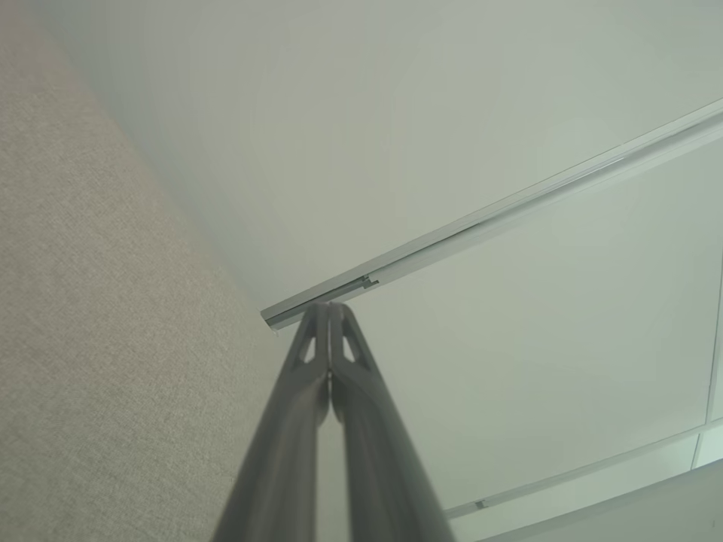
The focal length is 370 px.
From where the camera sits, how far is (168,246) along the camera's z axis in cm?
32.7

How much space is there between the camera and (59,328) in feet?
0.603

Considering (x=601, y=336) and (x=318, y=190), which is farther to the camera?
(x=601, y=336)

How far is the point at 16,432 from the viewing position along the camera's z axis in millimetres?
143

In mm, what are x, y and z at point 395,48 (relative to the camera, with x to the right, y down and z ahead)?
(54, -361, 610)

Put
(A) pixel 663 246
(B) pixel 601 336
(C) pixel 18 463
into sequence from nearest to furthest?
(C) pixel 18 463, (A) pixel 663 246, (B) pixel 601 336

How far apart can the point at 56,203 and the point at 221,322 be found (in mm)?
170

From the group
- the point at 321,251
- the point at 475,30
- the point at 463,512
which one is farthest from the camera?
the point at 463,512

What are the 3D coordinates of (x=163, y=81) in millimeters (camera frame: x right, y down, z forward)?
(-315, -302, 566)

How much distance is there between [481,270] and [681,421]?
102.5 cm

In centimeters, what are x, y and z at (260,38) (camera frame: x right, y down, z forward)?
(-15.7, -36.0, 56.7)

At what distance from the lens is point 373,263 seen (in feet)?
2.617

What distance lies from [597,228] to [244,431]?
0.854m

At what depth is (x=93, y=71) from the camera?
21.20 inches

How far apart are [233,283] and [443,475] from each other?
109.0cm

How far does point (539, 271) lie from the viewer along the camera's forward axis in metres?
0.875

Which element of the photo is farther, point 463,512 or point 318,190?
point 463,512

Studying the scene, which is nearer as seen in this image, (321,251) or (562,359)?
(321,251)

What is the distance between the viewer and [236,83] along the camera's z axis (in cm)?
58.9

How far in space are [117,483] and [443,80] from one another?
2.283 ft

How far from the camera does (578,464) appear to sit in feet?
4.181

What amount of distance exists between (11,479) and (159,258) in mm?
197

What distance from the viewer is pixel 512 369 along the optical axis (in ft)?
3.321
